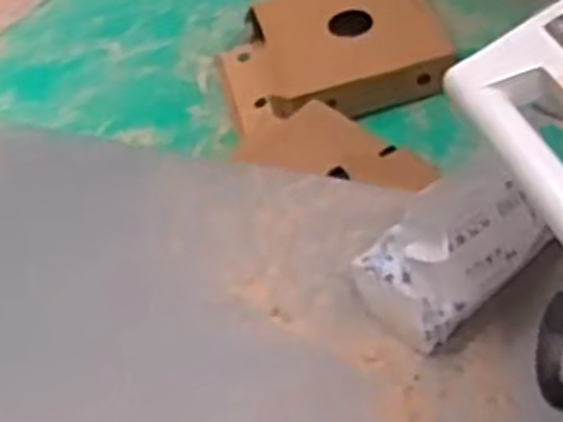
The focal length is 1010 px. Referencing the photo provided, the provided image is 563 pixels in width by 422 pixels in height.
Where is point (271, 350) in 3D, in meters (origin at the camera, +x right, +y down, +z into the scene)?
(-0.006, 0.123, 0.931)

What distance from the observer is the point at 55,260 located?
108.8cm

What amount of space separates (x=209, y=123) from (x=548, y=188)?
6.562ft

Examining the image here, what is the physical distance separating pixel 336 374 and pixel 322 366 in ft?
0.052

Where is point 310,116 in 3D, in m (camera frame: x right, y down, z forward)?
(0.059, -0.185, 1.983)

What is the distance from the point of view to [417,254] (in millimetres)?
852

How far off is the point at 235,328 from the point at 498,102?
42.7cm

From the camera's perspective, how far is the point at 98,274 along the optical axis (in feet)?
3.480

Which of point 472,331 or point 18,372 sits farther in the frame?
point 18,372

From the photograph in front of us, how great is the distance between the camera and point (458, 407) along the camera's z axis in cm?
84.6

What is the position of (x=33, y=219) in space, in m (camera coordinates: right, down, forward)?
(-0.252, 0.006, 1.134)

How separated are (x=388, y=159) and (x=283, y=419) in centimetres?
93.9

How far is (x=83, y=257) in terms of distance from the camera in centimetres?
108.1

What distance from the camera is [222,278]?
100.1 centimetres

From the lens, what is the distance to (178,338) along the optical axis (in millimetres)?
968

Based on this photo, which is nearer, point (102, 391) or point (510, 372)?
point (510, 372)

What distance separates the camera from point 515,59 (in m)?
0.604

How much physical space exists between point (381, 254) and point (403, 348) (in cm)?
8.5

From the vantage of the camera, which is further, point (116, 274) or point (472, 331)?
point (116, 274)

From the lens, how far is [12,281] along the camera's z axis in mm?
1088

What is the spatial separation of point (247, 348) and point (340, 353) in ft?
0.282
